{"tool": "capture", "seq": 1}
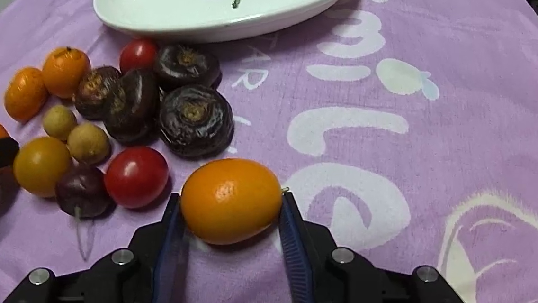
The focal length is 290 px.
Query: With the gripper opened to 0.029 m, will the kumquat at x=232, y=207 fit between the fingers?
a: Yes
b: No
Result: b
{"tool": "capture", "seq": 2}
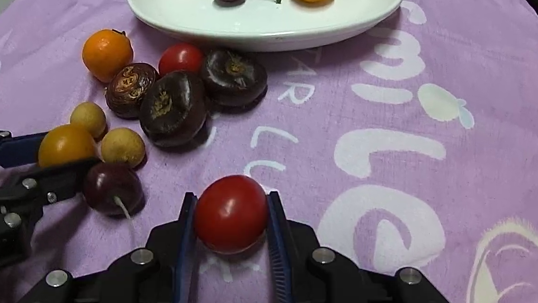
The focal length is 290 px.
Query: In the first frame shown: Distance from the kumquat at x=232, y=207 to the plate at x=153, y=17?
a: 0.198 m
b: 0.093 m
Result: a
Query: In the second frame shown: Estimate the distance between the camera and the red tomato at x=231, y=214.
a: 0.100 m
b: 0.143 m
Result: a
